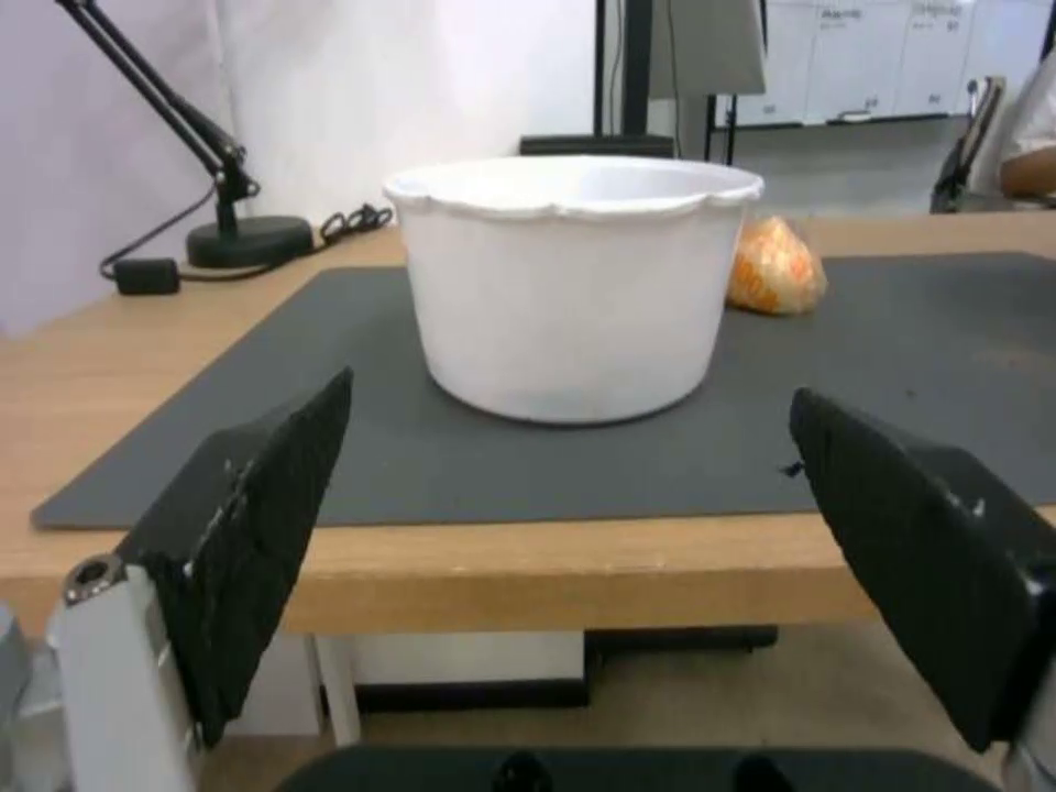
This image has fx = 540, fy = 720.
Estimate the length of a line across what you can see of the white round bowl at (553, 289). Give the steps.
Physical span ≈ 18.2 cm
Opposite edges: (413, 289), (725, 289)
Apparent span = 725 - 413 = 312 px
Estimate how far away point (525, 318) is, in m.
0.278
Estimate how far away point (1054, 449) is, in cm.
26.2
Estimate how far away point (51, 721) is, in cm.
6.7
